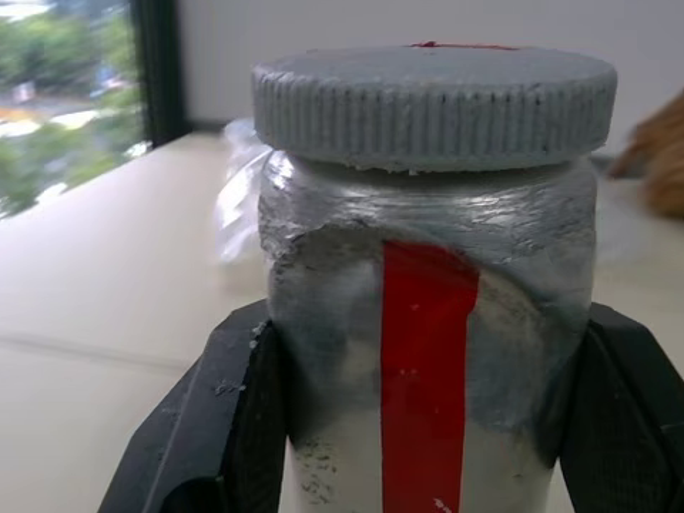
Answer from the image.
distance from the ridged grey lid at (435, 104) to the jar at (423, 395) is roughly 3.5 centimetres
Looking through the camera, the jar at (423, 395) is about 7.0 centimetres away.
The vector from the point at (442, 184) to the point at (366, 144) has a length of 1.0 centimetres.
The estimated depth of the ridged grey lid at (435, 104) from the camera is 5.8 centimetres.
